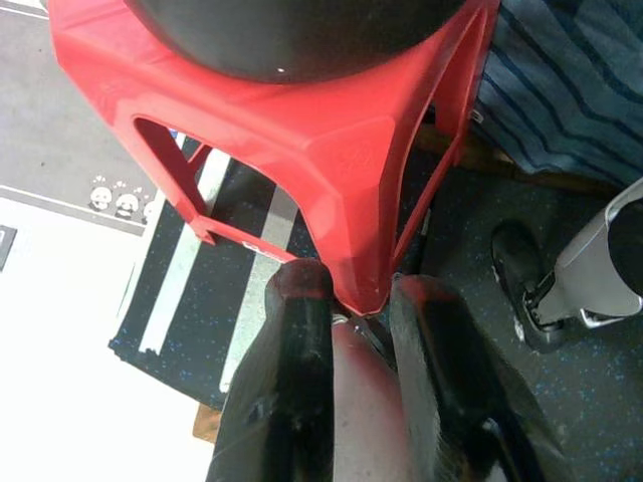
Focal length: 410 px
Input: What's the distance between point (x=233, y=94) and the red stool at (x=333, y=131)? In millimeters, please.
Output: 66 millimetres
Input: Tell me how far into the scene point (x=512, y=289) sits, measured from the camera. In millimeters, please.
Output: 630 millimetres
Input: how far is it point (x=519, y=61) to point (x=149, y=195)
In millimeters, please.
Output: 630 millimetres
Input: Which has the larger distance to the camera, point (x=627, y=224) or point (x=319, y=73)?
Output: point (x=627, y=224)
Input: What's the depth of the red stool at (x=333, y=131) in this frame? In millimeters, please.
Output: 240 millimetres
Input: Straight-line distance, point (x=627, y=224) to point (x=319, y=73)? In millimeters, please.
Output: 293 millimetres
Input: Tell me the distance between point (x=512, y=289) and point (x=216, y=54). In millimeters, please.
Output: 574 millimetres
Input: Need depth of point (x=216, y=54) from the camera. In millimeters, please.
Output: 207 millimetres
